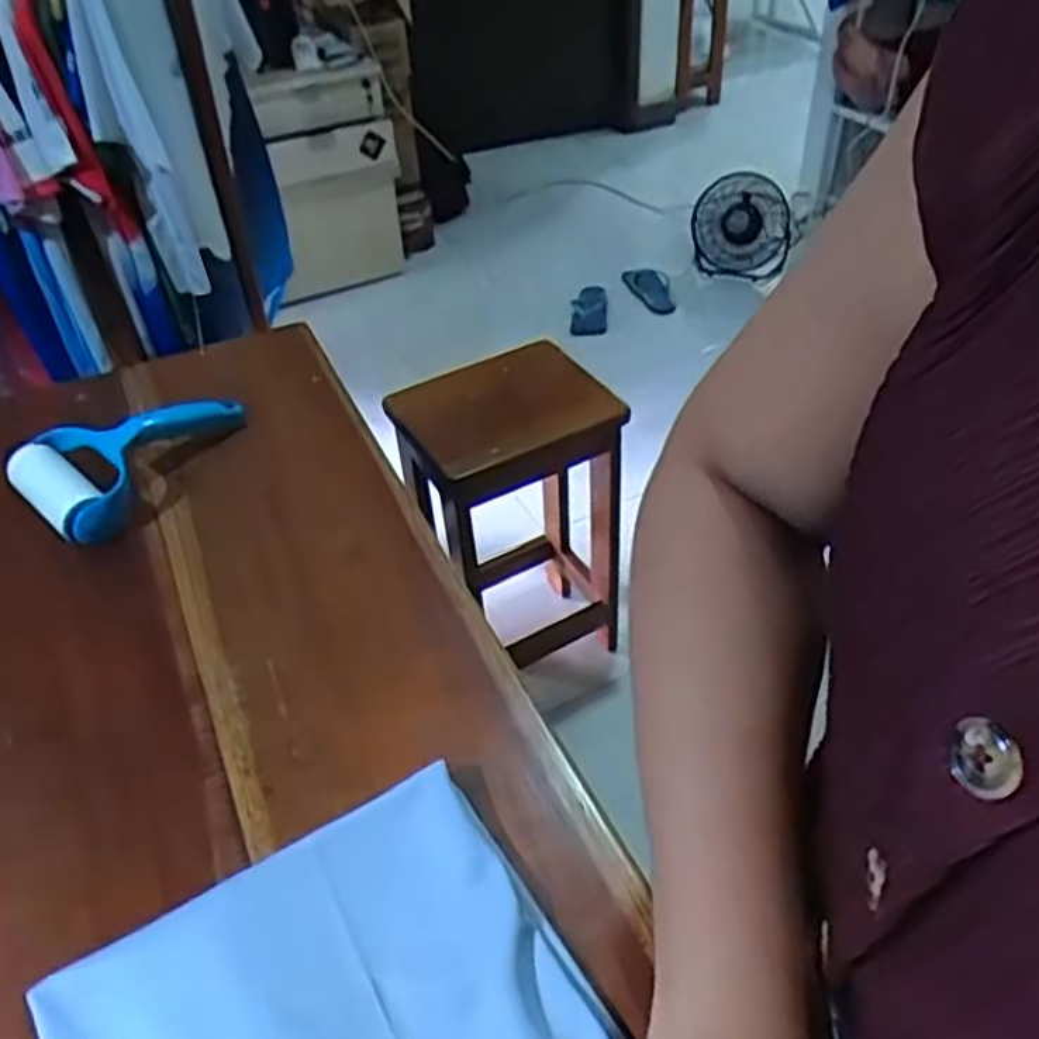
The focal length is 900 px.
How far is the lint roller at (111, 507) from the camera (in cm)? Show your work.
Edges: (67, 543), (229, 400)
True size ≈ 18.1 cm
Apparent size = √((229 - 67)² + (543 - 400)²) = 216 px
Depth = focal length × true size / apparent size = 900 × 18.1 / 216 = 75.4 cm
